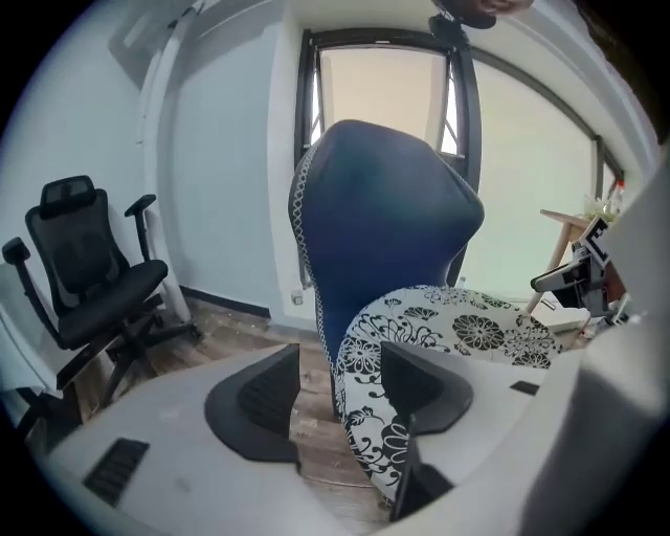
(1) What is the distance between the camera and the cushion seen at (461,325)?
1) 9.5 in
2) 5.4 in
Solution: 1
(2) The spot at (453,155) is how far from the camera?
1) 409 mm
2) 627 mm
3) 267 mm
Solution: 2
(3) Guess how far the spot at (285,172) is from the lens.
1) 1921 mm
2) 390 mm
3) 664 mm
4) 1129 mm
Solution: 3
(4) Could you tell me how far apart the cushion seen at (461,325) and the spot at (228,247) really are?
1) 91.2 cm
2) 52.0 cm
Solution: 1
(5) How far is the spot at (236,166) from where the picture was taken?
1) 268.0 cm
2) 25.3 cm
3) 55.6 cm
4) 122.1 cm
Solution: 3
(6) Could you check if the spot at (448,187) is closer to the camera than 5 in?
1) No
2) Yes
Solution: 1
